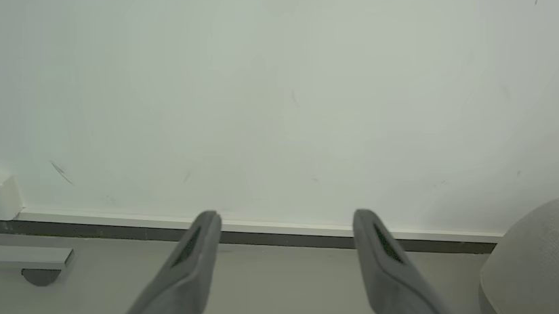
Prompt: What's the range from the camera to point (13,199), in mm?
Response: 686

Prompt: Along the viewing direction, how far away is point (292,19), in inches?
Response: 23

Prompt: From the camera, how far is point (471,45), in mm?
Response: 635

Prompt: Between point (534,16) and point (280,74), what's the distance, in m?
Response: 0.48

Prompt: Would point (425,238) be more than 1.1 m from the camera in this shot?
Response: no

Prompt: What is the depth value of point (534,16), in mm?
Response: 617

